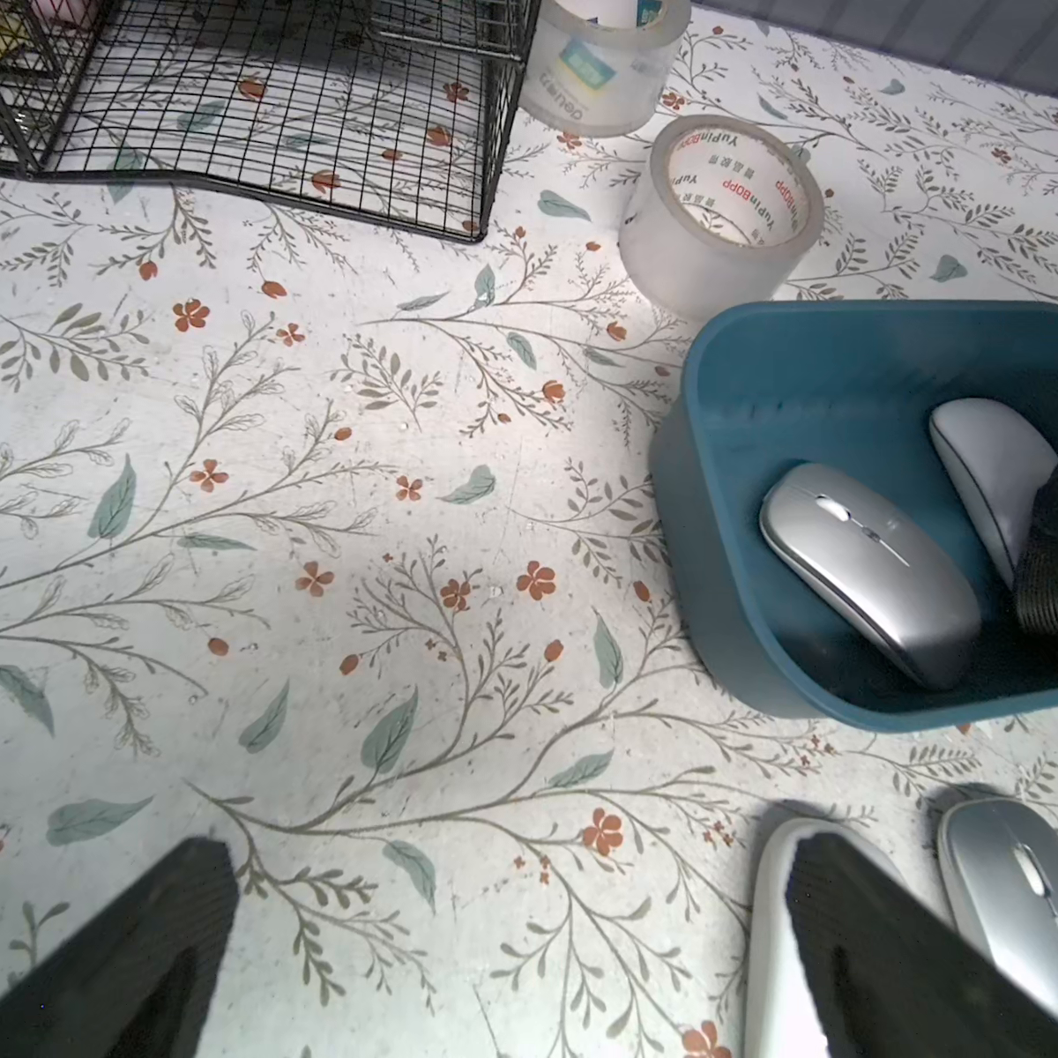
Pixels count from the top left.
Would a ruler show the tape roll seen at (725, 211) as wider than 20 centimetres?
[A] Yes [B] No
[B]
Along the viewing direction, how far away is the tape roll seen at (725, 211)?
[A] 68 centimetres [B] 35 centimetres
[B]
